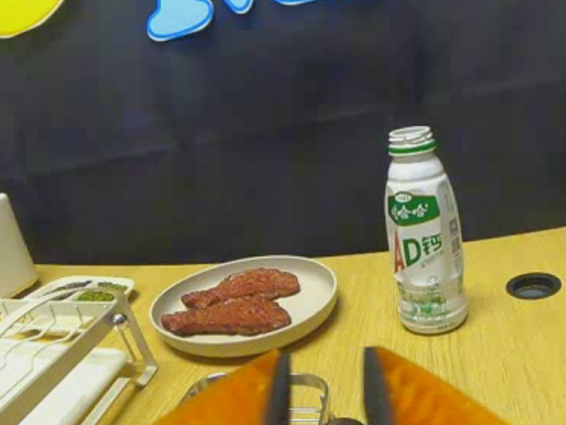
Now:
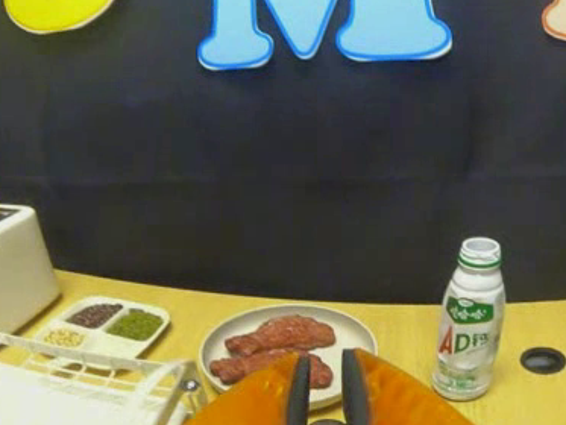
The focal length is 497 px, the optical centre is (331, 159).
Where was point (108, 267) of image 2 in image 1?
[89, 255]
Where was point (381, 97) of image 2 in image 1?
[321, 38]
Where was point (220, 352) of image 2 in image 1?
[175, 307]
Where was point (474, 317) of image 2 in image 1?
[417, 215]
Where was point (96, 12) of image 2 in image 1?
[53, 8]
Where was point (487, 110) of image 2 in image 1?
[429, 34]
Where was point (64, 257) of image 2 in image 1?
[45, 250]
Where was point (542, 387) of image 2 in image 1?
[533, 313]
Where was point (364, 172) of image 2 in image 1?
[317, 116]
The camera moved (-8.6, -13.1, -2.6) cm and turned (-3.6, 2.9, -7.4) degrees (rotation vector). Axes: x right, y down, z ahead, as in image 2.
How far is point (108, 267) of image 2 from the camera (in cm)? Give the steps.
Same point in image 1: (89, 255)
Lens distortion: too large to triangulate
Depth by eye: about 77.5 cm
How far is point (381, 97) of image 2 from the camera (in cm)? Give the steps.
Same point in image 1: (321, 38)
Lens distortion: too large to triangulate
Depth by eye: about 65.1 cm
